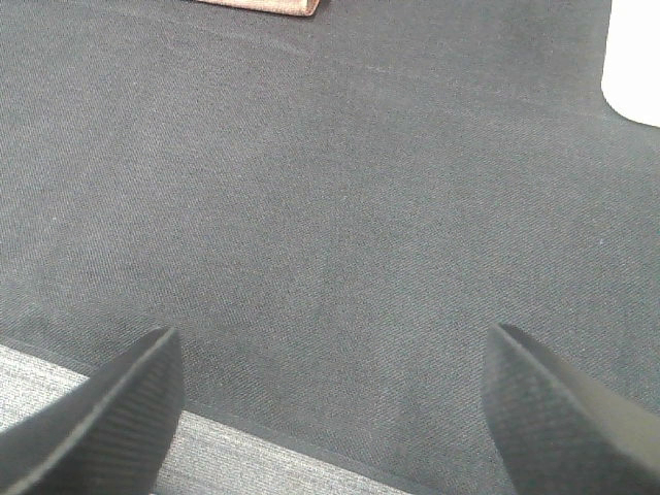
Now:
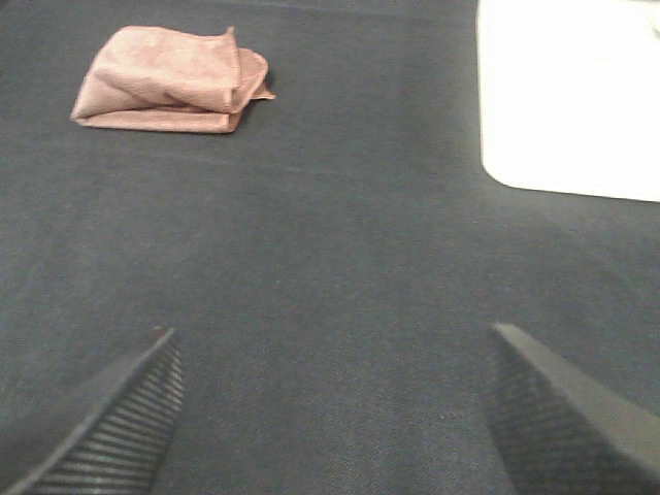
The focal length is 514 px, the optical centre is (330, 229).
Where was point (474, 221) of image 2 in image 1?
[577, 156]
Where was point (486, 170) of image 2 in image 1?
[603, 95]
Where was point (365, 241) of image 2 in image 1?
[445, 165]
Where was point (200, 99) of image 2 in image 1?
out of view
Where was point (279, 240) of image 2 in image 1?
[350, 152]
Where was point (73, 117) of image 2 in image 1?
out of view
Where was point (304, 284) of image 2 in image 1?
[371, 204]
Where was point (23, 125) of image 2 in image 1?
out of view
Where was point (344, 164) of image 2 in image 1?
[435, 69]
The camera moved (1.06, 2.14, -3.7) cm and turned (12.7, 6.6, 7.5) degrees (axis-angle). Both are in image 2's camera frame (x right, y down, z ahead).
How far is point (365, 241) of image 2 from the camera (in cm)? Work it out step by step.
Same point in image 1: (445, 165)
Lens distortion: small
Corrected for the turn = (445, 165) rotated by (-12.7, -6.6, -7.5) degrees = (382, 269)
Parallax in y = 269 − 241 = 28 px
Pixels from centre = 269 − 229 = 40 px
Depth = (focal length × move down − pixels from centre × move ahead) / parallax = (514 × 2.14 − 40 × (-3.7)) / 28 = (1099.96 − (-148)) / 28 = 1247.96 / 28 = 44.6 cm
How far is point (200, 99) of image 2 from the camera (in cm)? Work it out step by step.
Same point in image 1: out of view, so can't triangulate
Depth ≈ 52.3 cm
